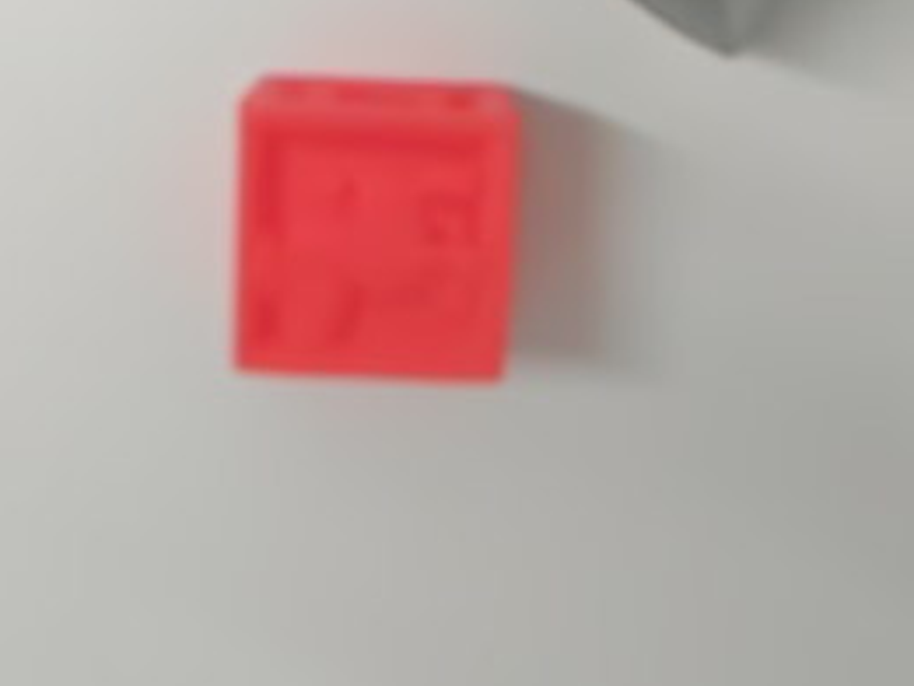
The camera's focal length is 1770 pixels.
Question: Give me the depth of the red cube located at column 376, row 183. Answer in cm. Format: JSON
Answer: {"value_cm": 34.3}

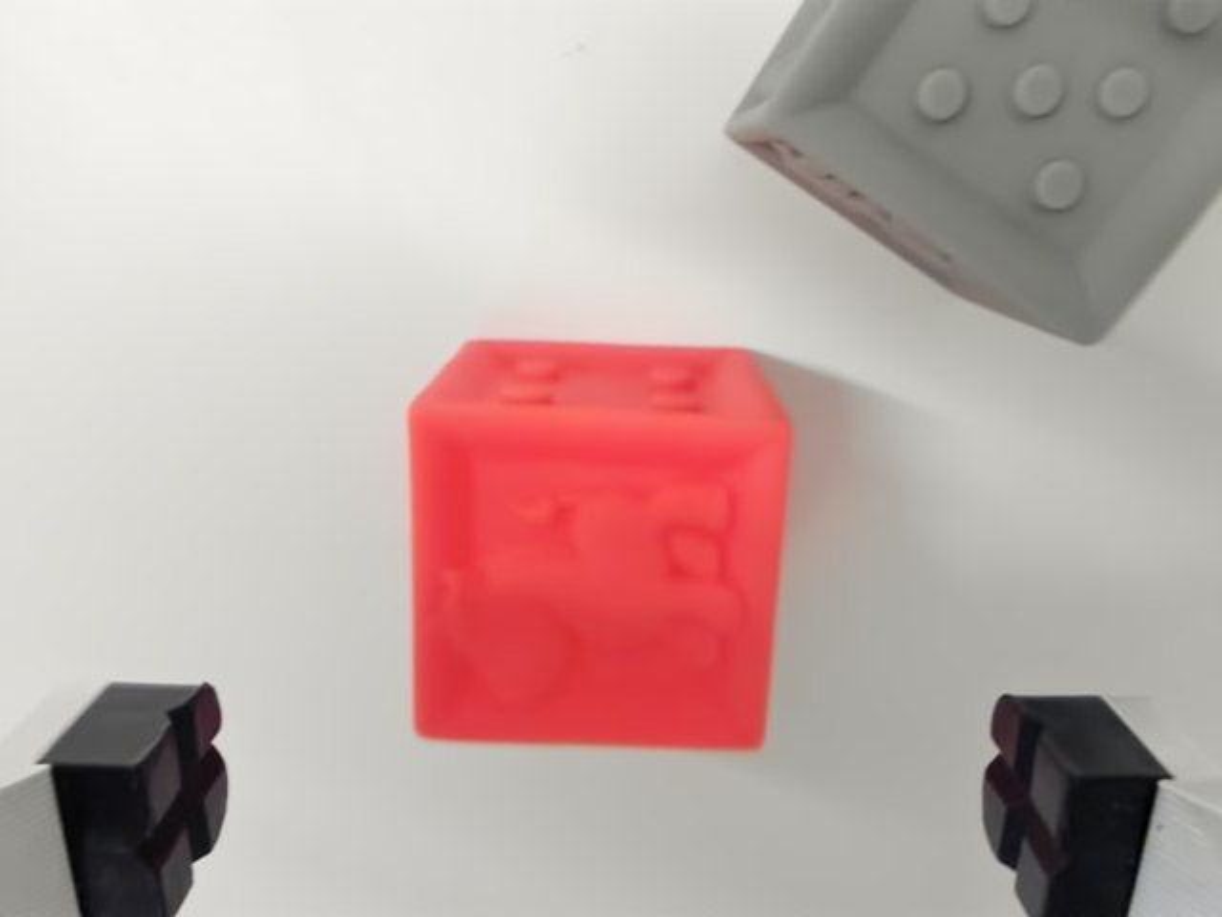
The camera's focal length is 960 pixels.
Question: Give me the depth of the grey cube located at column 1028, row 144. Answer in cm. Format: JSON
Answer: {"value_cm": 12.7}

